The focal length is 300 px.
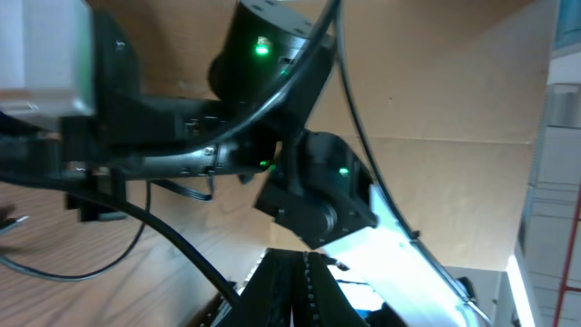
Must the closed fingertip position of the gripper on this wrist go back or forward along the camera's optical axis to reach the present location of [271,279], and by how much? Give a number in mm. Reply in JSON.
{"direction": "back", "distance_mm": 22}

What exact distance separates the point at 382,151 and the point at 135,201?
733 millimetres

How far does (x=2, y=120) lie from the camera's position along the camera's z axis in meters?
0.151

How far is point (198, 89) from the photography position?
19.50 inches

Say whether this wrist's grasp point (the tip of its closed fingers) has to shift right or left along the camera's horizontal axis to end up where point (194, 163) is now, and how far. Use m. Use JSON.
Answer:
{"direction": "left", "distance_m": 0.064}

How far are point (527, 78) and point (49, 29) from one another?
3.384 feet

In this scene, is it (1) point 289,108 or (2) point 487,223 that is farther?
(2) point 487,223

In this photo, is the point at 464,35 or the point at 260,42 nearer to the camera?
the point at 260,42

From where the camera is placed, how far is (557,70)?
2.492 m

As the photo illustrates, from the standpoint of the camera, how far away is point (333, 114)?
3.035ft

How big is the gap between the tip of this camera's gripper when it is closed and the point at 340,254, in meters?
0.166

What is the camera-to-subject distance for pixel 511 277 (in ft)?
8.670

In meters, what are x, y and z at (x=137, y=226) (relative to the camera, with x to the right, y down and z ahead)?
(-0.198, 0.080, 0.374)

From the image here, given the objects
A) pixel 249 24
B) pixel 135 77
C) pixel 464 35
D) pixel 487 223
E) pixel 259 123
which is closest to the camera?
pixel 135 77

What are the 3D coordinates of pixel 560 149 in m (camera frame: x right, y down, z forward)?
(2.563, -0.139, 2.791)

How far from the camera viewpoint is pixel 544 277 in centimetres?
293.8

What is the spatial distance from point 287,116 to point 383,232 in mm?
123

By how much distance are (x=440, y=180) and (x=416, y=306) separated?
2.368 ft

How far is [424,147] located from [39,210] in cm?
89.4

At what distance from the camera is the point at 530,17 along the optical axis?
30.56 inches

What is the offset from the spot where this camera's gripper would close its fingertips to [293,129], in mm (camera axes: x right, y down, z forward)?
(2, -57, 101)

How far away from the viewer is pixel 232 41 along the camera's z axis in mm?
174

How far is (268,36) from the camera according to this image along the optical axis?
165 mm

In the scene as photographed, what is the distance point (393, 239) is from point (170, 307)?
1.269ft

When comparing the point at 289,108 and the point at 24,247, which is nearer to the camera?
the point at 289,108

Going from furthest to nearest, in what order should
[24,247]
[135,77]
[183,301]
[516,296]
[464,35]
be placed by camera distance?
1. [516,296]
2. [464,35]
3. [183,301]
4. [24,247]
5. [135,77]

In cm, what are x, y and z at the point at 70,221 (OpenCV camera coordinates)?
(-21.4, 5.5, 28.1)
